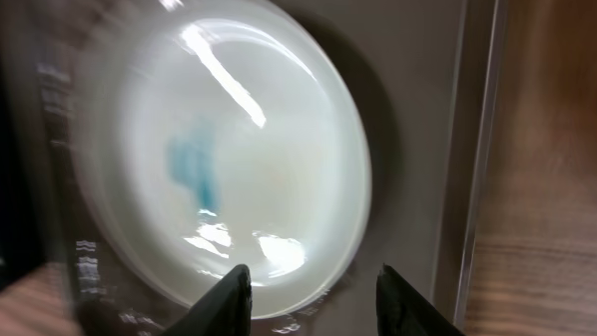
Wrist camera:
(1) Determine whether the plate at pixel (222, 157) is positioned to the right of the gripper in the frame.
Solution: no
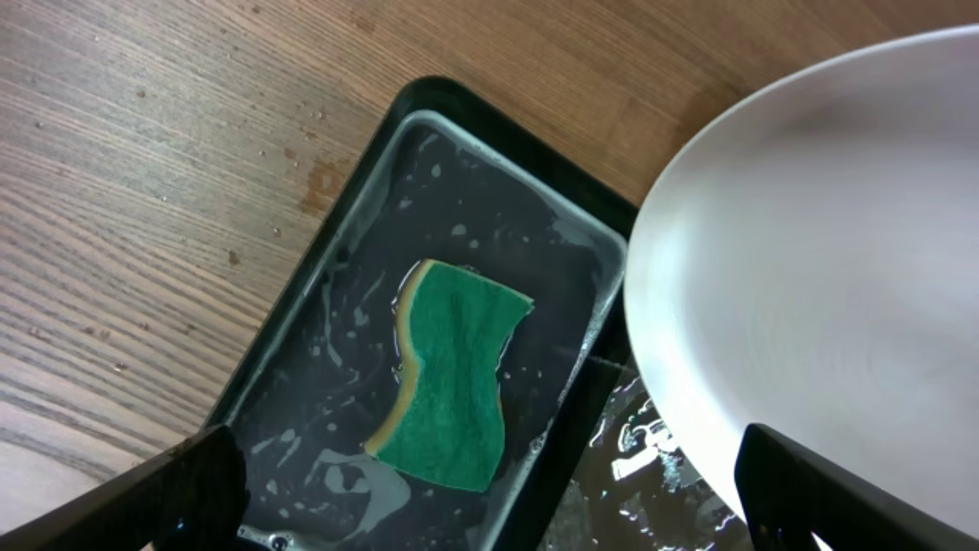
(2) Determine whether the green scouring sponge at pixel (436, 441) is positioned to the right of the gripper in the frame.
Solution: no
